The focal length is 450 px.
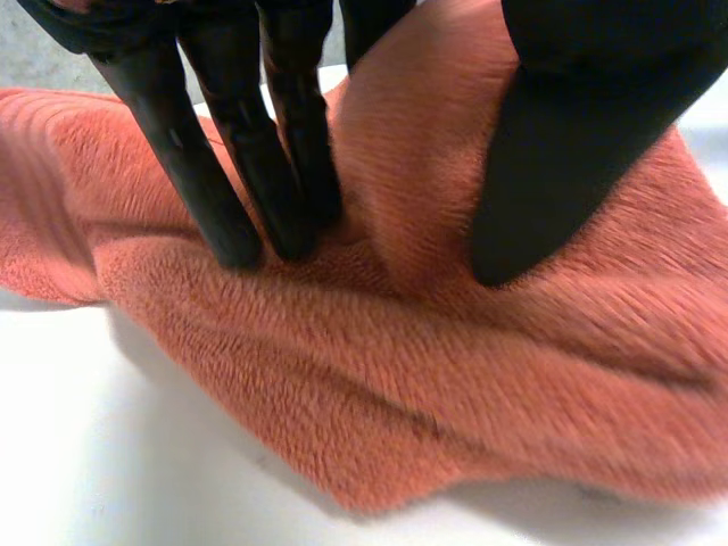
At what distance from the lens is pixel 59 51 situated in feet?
1.839

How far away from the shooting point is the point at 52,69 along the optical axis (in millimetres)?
559
